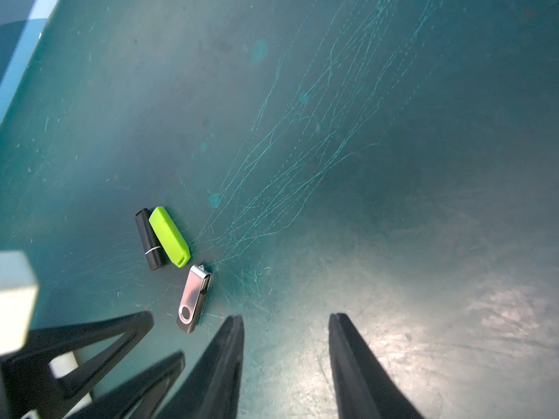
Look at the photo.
Query: Side offset from my fingertips to the green flash drive seen at [172, 240], in metres?
Result: 0.102 metres to the left
Query: Give me the depth of the green flash drive seen at [172, 240]. I need it in metres.
Result: 0.221 metres
